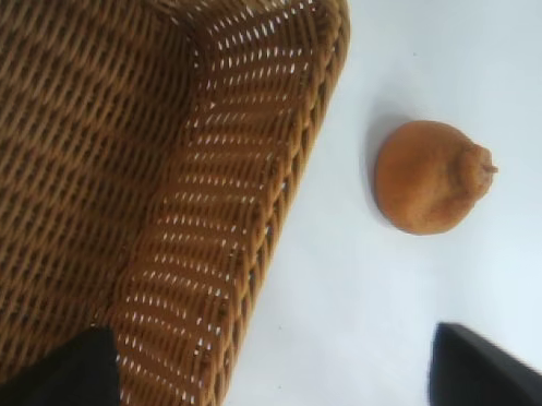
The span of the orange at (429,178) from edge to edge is 81 millimetres.
